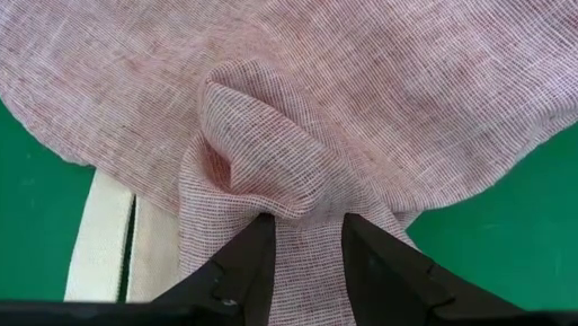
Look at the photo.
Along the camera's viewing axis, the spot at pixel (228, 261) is 0.072 meters out.
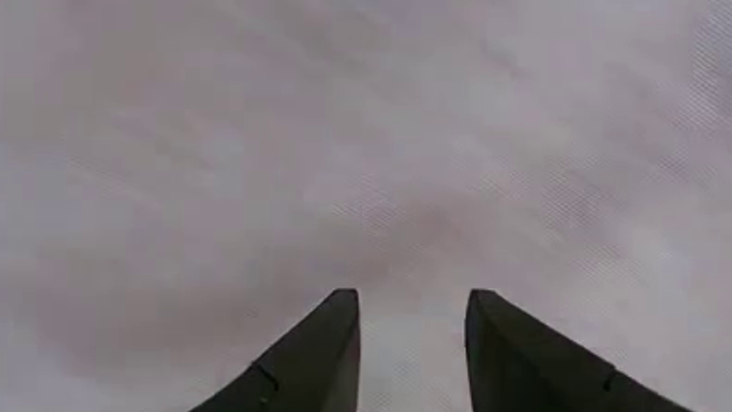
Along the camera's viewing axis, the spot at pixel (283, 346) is 0.080 meters out.
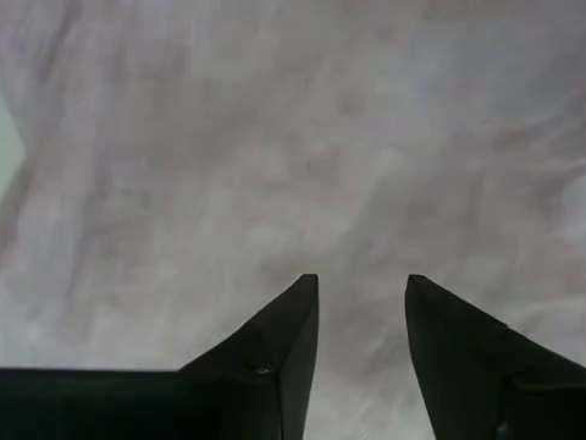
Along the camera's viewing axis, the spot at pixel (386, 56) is 0.135 meters out.
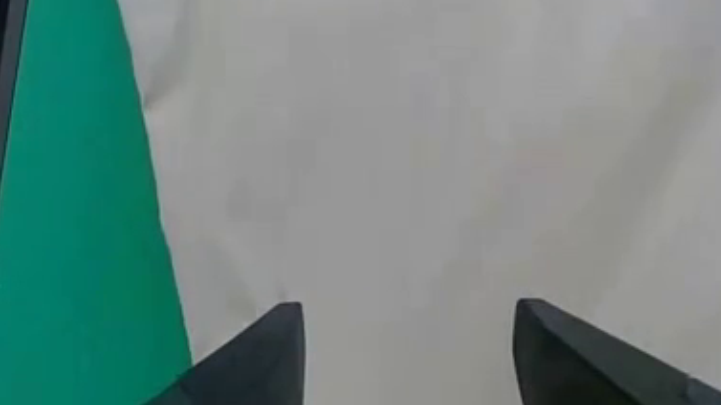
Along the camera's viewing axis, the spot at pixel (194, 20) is 0.282 meters out.
